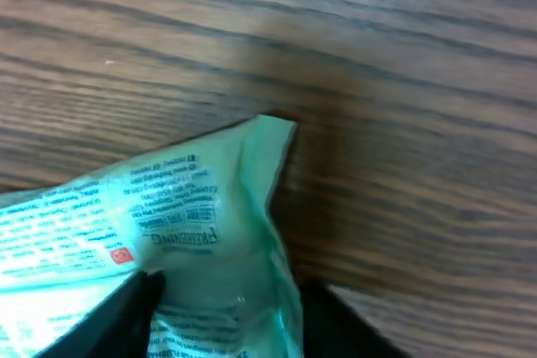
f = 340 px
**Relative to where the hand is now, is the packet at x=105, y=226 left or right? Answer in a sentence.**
To reach the packet at x=105, y=226, the hand has to go left.

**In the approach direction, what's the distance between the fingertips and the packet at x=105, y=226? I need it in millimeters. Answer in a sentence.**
Along where the gripper points, the separation between its tips and the packet at x=105, y=226 is 9 mm.

